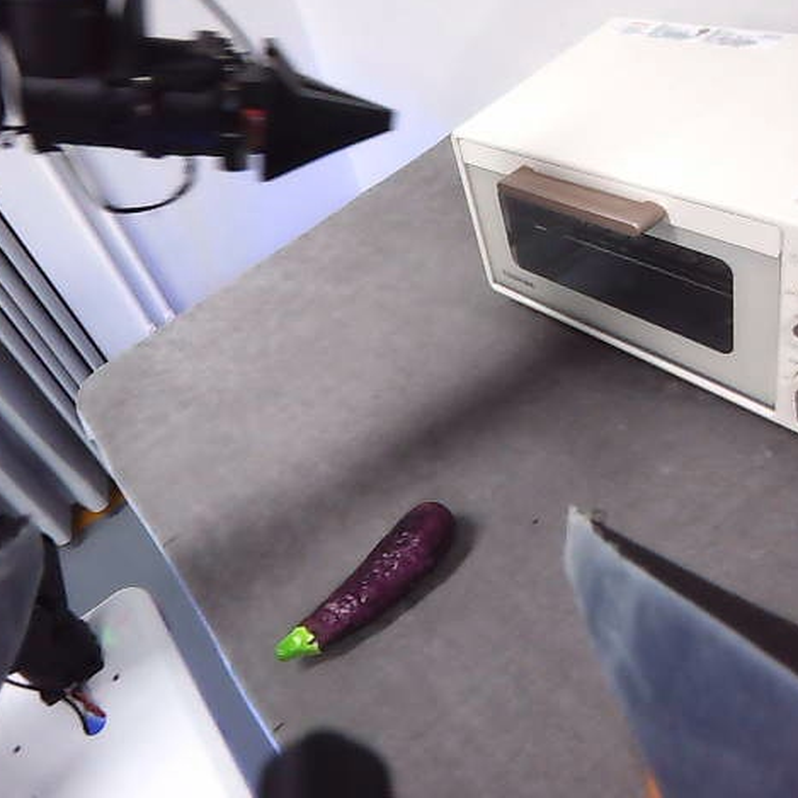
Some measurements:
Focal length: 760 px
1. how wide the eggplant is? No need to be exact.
~4 centimetres
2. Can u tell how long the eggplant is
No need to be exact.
~15 centimetres
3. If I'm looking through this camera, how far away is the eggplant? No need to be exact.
~58 centimetres
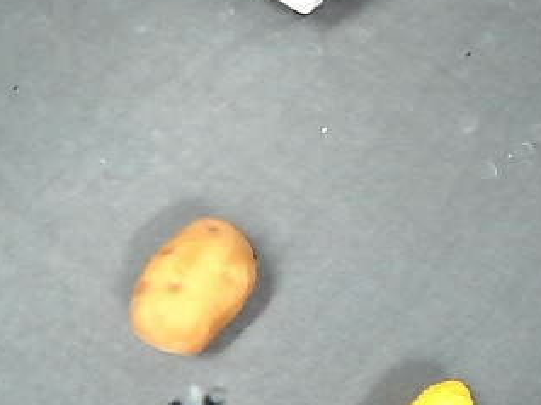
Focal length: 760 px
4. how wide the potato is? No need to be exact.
~6 centimetres
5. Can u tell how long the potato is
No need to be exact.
~9 centimetres
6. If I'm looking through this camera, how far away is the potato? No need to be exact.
~45 centimetres
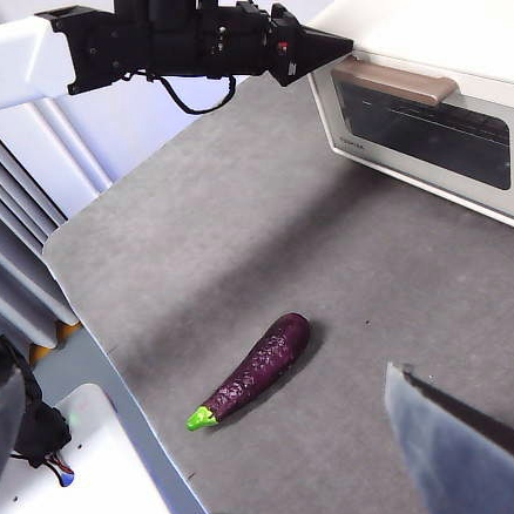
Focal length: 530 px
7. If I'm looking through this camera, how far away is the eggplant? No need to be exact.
~55 centimetres
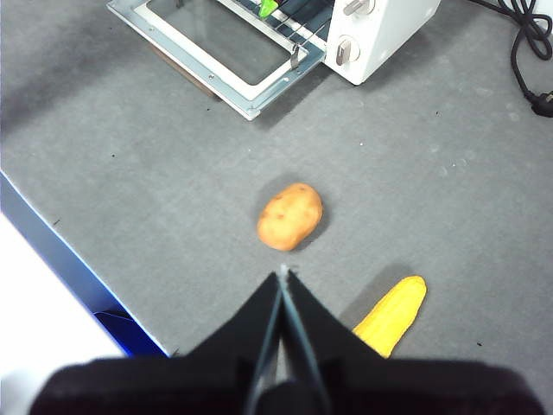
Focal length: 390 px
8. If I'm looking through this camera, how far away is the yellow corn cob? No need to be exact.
~42 centimetres
